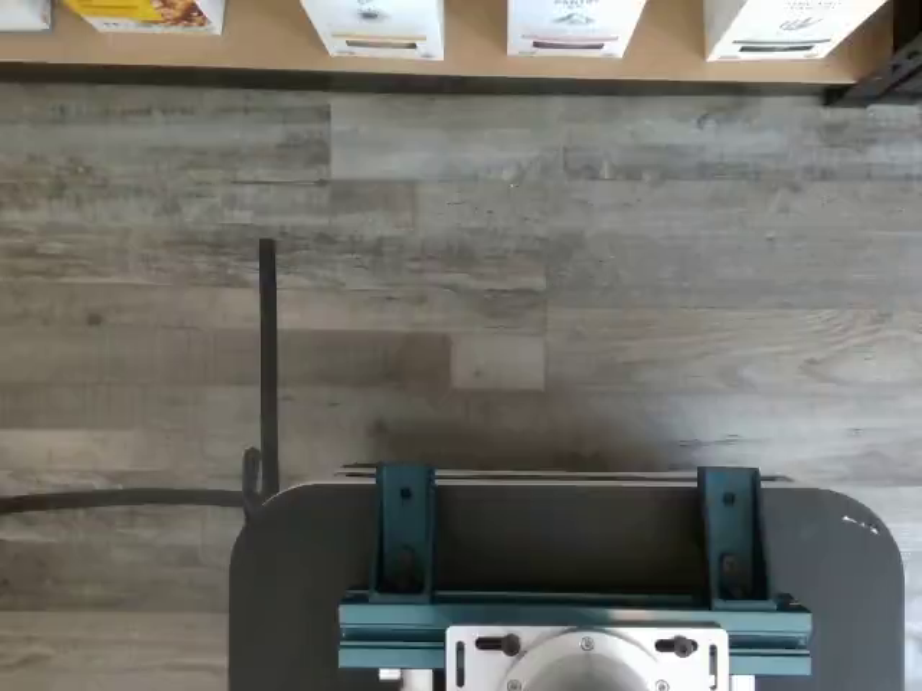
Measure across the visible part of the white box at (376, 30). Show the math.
True size ≈ 12.2 cm
Edges: (316, 30), (442, 30)
Size in pixels = 442 − 316 = 126 px
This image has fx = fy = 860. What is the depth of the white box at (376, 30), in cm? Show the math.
Depth = focal length × true size ÷ size in pixels = 860 × 12.2 ÷ 126 = 83.3 cm
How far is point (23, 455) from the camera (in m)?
1.004
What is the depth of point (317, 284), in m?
0.991
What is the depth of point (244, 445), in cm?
99.5
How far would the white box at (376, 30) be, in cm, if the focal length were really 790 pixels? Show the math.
Depth = focal length × true size ÷ size in pixels = 790 × 12.2 ÷ 126 = 76.5 cm
